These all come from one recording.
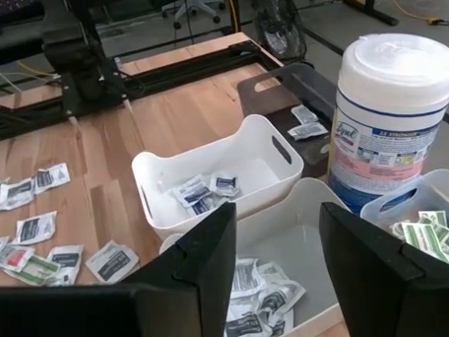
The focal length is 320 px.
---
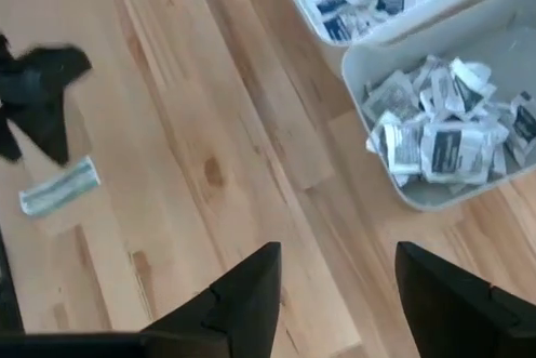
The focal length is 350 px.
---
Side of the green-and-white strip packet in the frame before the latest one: left.
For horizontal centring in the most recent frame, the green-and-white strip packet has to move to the right.
